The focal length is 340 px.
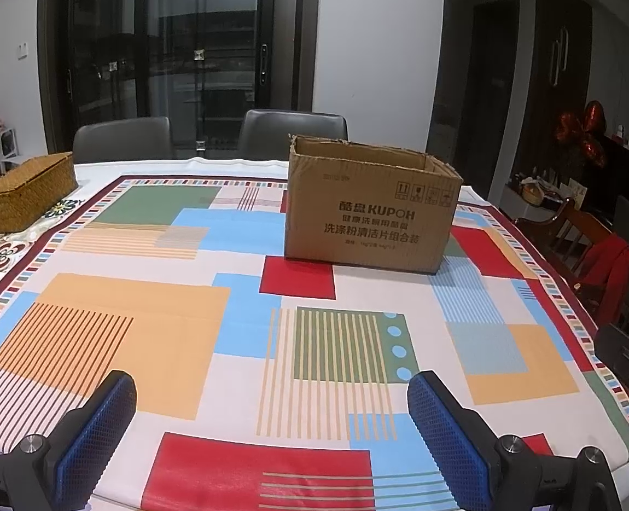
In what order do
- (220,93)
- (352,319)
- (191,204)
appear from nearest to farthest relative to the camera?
(352,319) < (191,204) < (220,93)

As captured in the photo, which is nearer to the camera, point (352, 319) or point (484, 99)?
point (352, 319)

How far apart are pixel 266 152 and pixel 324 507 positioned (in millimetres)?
1081

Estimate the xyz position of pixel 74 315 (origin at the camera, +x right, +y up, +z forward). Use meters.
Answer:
(-0.290, -0.070, 0.329)

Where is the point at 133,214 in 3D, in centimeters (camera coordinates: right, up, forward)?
(-34.1, 8.3, 57.0)

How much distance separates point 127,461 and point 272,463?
0.392 feet

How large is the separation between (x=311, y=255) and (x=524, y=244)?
0.51m

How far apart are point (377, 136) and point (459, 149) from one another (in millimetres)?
2378

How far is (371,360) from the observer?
339 mm

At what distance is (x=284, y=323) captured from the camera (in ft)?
1.22

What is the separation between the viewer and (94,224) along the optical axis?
20.56 inches

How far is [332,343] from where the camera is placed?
13.92 inches

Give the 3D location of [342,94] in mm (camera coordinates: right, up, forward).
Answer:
(148, 764, 1470)

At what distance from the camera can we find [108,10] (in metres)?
1.24

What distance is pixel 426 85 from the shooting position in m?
1.44

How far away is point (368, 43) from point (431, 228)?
51.23 inches

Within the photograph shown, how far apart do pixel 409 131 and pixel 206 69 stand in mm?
1072

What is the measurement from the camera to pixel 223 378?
296 millimetres

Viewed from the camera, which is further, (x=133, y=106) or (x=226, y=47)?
(x=133, y=106)

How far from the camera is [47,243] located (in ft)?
1.49

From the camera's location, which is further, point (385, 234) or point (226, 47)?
point (226, 47)

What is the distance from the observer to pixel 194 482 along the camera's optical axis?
202mm

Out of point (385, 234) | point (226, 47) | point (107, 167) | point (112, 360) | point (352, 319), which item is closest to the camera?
point (112, 360)
